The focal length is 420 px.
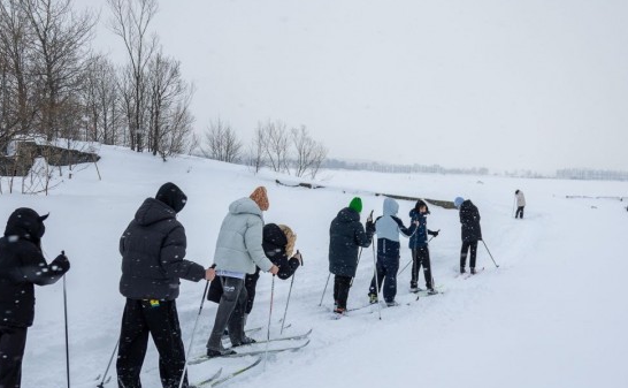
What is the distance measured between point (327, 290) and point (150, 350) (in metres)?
3.67

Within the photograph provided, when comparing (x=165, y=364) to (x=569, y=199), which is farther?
(x=569, y=199)

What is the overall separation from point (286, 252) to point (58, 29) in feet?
65.9

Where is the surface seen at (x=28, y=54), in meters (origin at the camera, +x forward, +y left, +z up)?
(15.63, 10.19, 4.96)

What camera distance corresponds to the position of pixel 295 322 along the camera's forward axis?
244 inches

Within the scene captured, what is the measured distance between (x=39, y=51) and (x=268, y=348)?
19566 millimetres

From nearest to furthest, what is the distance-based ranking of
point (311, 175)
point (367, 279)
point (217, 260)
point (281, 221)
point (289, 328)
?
point (217, 260) → point (289, 328) → point (367, 279) → point (281, 221) → point (311, 175)

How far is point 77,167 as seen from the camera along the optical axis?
21267mm

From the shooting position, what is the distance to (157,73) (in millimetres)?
31327

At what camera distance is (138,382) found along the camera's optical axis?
3.69m

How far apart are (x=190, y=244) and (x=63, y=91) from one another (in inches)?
522

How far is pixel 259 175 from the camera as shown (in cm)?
2732

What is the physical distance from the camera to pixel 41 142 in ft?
45.8

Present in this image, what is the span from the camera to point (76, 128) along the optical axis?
2008 cm

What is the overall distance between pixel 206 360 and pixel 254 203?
1.79m

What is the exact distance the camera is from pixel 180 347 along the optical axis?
12.1ft

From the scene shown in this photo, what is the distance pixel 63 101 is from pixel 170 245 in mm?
10783

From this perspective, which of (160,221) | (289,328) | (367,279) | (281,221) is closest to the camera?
(160,221)

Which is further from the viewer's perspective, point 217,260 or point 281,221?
point 281,221

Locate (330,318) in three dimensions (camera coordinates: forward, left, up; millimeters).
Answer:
(6396, -256, -1891)

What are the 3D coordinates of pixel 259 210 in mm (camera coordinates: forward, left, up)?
(4873, 622, -187)

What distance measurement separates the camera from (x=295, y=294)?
7547mm

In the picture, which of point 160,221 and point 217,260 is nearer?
point 160,221
